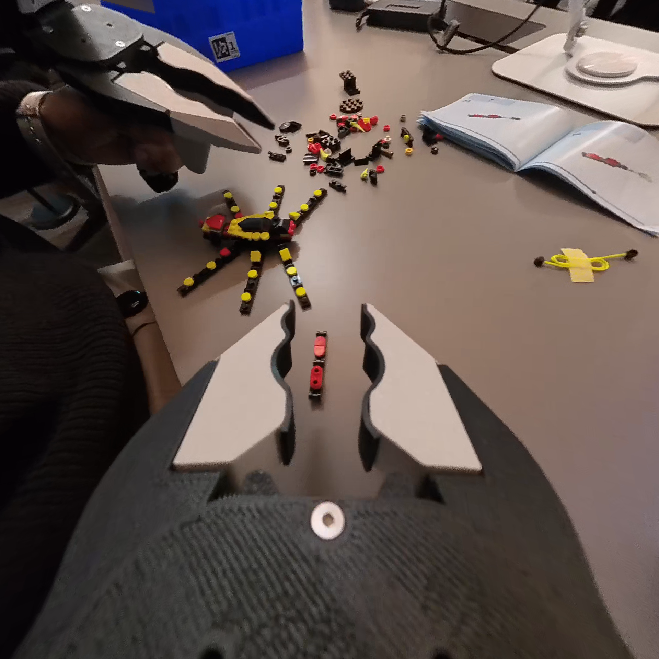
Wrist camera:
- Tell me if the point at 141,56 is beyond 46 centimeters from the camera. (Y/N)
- N.
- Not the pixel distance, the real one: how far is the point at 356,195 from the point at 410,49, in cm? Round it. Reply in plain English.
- Between the point at 356,195 and the point at 410,49, the distance is 36 centimeters.
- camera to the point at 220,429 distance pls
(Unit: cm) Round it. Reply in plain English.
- The estimated depth of the point at 220,429 from the camera is 7 centimeters.
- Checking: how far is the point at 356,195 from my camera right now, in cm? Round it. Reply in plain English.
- The estimated depth of the point at 356,195 from the camera is 29 centimeters.
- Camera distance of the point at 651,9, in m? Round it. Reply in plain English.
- Seen from the camera, the point at 651,9 lies at a depth of 1.20 meters.
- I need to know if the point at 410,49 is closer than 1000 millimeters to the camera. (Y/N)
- Y.
